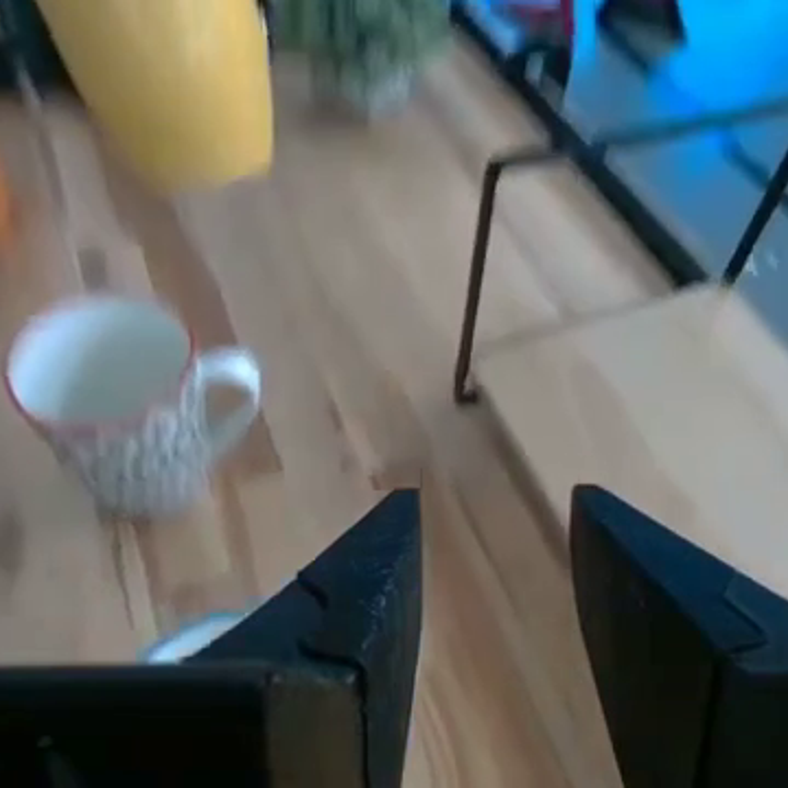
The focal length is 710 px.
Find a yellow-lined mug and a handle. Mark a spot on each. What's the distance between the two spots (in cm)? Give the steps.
Yellow-lined mug: at (165, 58), depth ≈ 28.2 cm
Handle: at (228, 368), depth ≈ 34.5 cm
Offset in the image plane ≈ 12.2 cm
Depth offset = 34.5 - 28.2 = 6.3 cm
Straight-line distance = √(offset in the image plane² + depth offset²) = √(12.2² + 6.3²) = 13.7 cm
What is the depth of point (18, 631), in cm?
35.5
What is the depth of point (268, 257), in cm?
52.6
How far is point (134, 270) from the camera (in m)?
0.51
